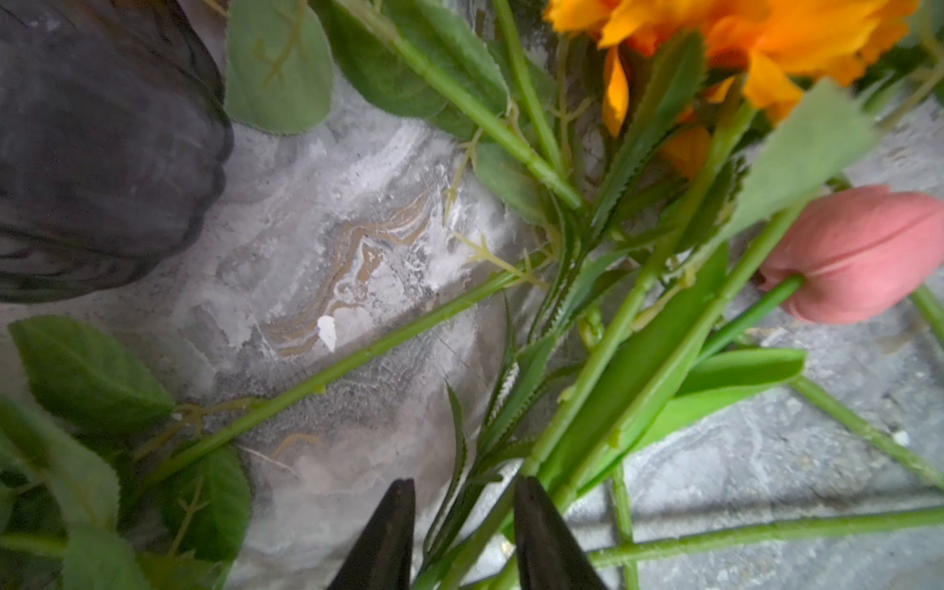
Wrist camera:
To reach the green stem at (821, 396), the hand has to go right.
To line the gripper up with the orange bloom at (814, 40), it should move 62 millimetres to the right and 100 millimetres up.
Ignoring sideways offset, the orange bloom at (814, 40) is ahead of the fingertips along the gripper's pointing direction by 10 millimetres.
